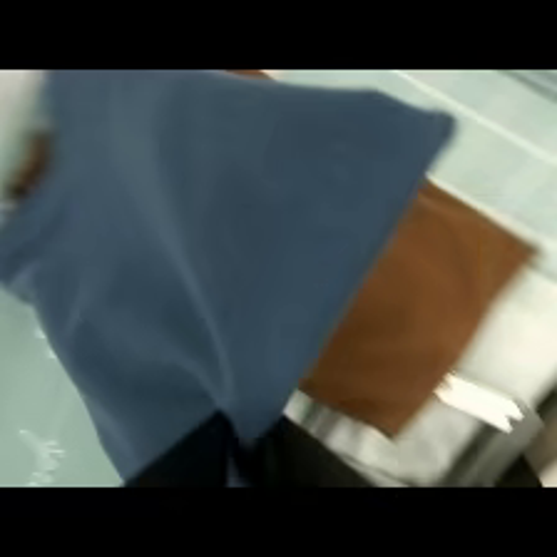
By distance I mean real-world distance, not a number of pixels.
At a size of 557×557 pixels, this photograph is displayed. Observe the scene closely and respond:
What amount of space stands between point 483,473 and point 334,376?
15.6 cm

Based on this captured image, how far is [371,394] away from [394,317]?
68 mm

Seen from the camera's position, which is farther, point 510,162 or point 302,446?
point 510,162

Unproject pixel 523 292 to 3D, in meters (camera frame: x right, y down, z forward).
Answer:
(0.221, -0.014, 0.448)

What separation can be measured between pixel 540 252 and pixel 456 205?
0.076 metres

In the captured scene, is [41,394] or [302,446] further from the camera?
[41,394]

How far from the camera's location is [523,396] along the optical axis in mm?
471

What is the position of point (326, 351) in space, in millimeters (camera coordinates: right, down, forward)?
(69, 35, 464)

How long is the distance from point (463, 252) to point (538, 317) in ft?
0.273

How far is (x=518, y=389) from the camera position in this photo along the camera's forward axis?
0.470 m

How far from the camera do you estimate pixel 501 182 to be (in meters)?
0.431

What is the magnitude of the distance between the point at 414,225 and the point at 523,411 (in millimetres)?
185

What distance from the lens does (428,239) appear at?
1.426ft

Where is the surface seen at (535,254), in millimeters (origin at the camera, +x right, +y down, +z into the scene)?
(227, -42, 441)

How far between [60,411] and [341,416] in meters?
0.246

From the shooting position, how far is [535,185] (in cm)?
42.9

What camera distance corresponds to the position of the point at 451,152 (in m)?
0.428

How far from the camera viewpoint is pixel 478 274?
1.448 ft

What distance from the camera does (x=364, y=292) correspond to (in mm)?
447

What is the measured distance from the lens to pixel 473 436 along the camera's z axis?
1.576 feet

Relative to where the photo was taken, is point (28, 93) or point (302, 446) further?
point (28, 93)
